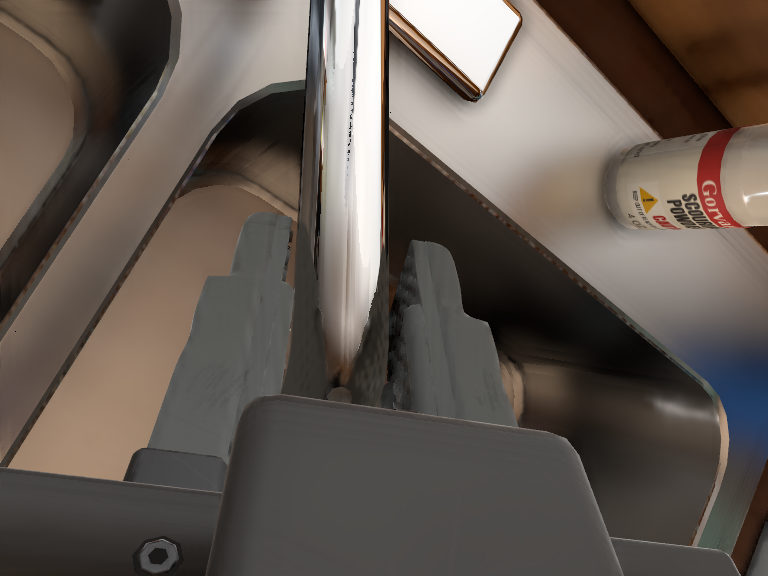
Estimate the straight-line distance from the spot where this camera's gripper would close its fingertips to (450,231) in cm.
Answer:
19.6

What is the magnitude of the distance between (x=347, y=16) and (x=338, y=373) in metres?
0.091

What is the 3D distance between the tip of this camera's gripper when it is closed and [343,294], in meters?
0.025

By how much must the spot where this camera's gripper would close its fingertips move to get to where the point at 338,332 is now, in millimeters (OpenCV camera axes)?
(1, 12, -27)

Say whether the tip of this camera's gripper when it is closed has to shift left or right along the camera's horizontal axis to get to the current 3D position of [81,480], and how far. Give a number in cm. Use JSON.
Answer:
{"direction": "left", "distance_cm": 2.2}

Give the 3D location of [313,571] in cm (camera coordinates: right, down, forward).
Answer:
(-0.5, 1.9, 4.2)

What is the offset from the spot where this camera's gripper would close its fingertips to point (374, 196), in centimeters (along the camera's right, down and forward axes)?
(0.8, -1.8, -1.3)

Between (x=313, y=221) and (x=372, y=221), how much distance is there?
0.013 meters

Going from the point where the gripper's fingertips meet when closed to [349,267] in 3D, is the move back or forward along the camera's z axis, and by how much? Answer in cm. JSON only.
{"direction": "back", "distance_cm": 2.2}

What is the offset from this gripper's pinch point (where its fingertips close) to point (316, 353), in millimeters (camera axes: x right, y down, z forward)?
(-3, 16, -28)

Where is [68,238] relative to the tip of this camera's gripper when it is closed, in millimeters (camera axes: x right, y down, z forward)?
(-97, -14, 58)

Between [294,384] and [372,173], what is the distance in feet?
0.168

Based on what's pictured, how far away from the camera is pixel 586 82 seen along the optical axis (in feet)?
1.058

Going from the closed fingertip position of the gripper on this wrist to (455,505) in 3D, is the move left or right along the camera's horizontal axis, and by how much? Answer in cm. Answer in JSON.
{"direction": "right", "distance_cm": 1.6}

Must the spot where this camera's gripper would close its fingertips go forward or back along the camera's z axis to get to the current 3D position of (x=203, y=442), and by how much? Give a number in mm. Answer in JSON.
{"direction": "back", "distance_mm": 70}

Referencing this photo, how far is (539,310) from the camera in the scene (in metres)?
0.397

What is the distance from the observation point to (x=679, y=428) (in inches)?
16.70

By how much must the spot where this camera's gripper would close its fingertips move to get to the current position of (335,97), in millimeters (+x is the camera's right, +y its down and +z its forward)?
(-1, -42, -6)

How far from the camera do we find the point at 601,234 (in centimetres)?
33.5

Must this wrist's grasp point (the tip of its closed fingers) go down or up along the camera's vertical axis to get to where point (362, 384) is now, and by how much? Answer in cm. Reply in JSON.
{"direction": "down", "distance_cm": 2.3}
